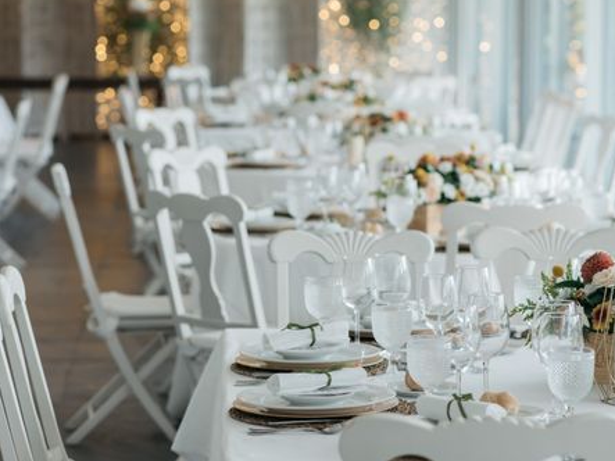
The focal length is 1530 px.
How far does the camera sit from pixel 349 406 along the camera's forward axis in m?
2.83

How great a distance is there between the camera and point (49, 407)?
3.45 metres

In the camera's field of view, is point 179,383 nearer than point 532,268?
No

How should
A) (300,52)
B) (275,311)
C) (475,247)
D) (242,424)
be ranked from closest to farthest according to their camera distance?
(242,424) → (475,247) → (275,311) → (300,52)

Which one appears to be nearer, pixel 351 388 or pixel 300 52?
pixel 351 388

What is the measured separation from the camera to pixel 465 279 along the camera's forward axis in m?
3.02

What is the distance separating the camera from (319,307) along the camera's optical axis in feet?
10.9

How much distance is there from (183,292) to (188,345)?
160 cm

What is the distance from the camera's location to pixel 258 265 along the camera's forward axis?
16.9 feet

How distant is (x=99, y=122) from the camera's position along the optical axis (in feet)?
62.8

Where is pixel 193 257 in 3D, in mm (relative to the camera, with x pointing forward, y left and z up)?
(4714, 352, -84)

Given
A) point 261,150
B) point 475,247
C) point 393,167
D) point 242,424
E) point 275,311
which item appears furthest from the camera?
point 261,150

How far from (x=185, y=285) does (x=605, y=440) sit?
15.1 feet

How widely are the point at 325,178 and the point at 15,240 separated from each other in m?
5.39

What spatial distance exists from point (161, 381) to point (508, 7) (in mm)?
9949

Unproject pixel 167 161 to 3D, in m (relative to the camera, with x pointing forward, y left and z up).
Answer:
(6.23, 0.57, 0.28)

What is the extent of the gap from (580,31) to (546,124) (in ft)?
7.43

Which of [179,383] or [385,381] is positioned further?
[179,383]

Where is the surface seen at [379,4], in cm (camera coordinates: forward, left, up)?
(1825, -87, 270)

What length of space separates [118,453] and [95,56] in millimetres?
14228

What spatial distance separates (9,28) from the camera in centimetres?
1918

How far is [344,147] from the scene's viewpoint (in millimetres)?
8292

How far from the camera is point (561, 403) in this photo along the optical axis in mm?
2901
